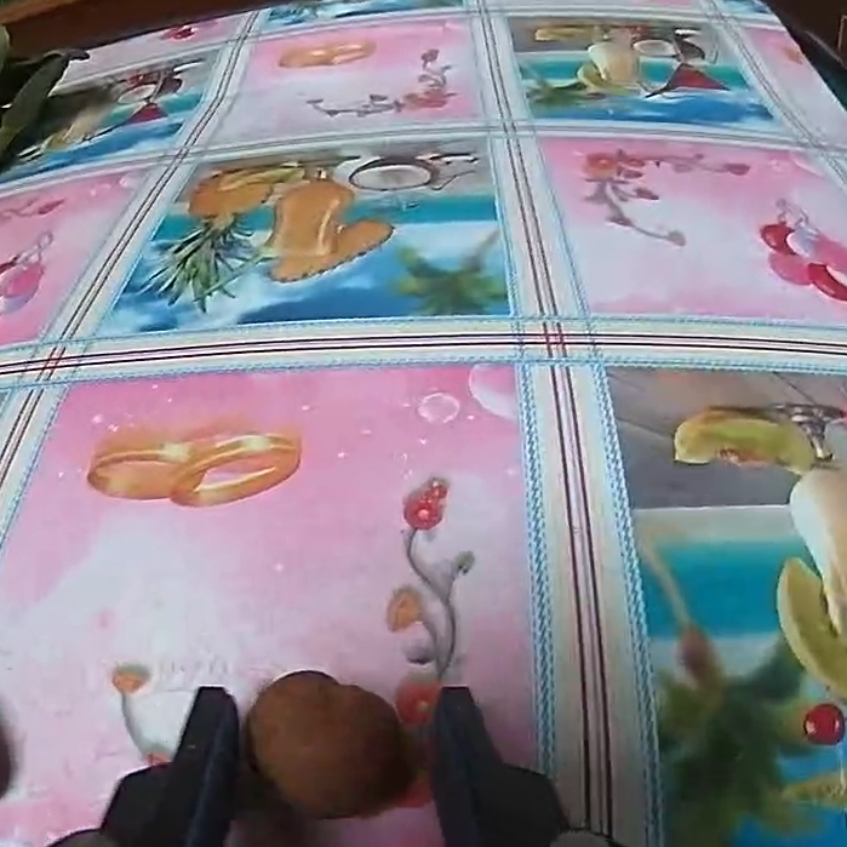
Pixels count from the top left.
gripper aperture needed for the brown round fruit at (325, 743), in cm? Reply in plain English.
The brown round fruit at (325, 743) measures 2.4 centimetres across.
